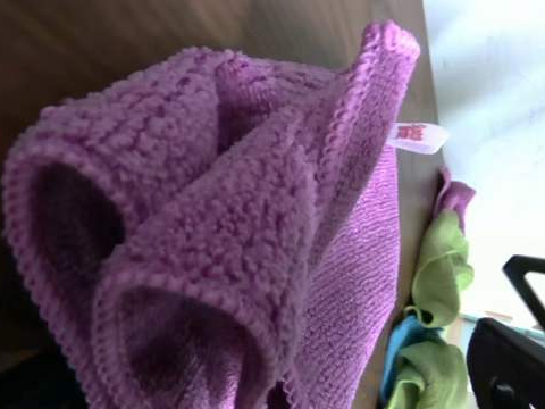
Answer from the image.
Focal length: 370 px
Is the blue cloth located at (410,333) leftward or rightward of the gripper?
Right

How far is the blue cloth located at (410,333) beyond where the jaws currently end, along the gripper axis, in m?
0.28 m

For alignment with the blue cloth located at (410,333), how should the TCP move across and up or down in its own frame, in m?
Right by 0.15 m, down by 0.28 m

